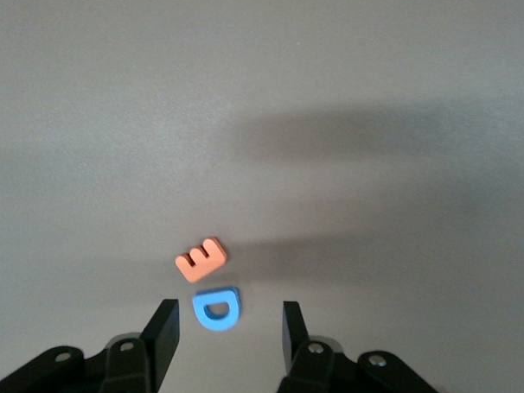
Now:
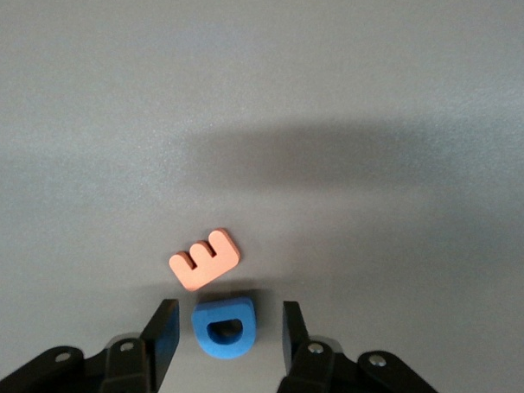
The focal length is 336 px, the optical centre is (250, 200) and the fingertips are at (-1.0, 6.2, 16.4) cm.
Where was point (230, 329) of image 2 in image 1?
[220, 309]
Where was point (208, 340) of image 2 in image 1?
[203, 316]
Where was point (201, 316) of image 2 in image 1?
[198, 300]
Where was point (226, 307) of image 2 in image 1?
[217, 293]
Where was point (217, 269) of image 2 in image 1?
[211, 266]
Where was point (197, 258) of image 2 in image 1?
[195, 258]
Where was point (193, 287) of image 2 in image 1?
[192, 278]
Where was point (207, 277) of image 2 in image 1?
[203, 272]
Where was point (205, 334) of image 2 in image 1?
[200, 312]
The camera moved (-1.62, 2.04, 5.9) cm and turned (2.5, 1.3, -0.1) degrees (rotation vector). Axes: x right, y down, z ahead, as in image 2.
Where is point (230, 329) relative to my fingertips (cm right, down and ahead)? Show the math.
In image 1: (220, 309)
Lens distortion: small
Corrected for the turn = (220, 309) rotated by (-2.5, -1.3, 0.1) degrees = (212, 326)
Shift in x = 212 - 230 = -18 px
Pixels from centre = 212 - 250 = -38 px
Depth = (focal length * move right - pixels from centre * move ahead) / shift = (336 * (-1.62) - (-38) * 5.9) / (-18) = (-544.32 - (-224.2)) / (-18) = -320.12 / (-18) = 17.8 cm
Right of the camera = (x - centre x) * depth / focal length = (230 - 250) * 17.8 / 336 = -1.1 cm
Down from the camera = (y - centre y) * depth / focal length = (329 - 200) * 17.8 / 336 = 6.8 cm
From the fingertips = (right, down, depth) - fingertips = (-1.1, 6.8, 17.8) - (-1.0, 6.2, 16.4) = (-0.1, 0.6, 1.4) cm
Between the fingers? maybe
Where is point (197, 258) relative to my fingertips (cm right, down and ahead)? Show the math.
In image 1: (195, 258)
Lens distortion: small
Corrected for the turn = (195, 258) rotated by (-2.5, -1.3, 0.1) degrees = (187, 273)
Shift in y = 273 - 258 = 15 px
Pixels from centre = 273 - 200 = 73 px
Depth = (focal length * move down - pixels from centre * move ahead) / shift = (336 * 2.04 - 73 * 5.9) / 15 = (685.44 - 430.7) / 15 = 254.74 / 15 = 17.0 cm
Right of the camera = (x - centre x) * depth / focal length = (197 - 250) * 17.0 / 336 = -2.7 cm
Down from the camera = (y - centre y) * depth / focal length = (258 - 200) * 17.0 / 336 = 2.9 cm
From the fingertips = (right, down, depth) - fingertips = (-2.7, 2.9, 17.0) - (-1.0, 6.2, 16.4) = (-1.7, -3.3, 0.6) cm
Between the fingers? no
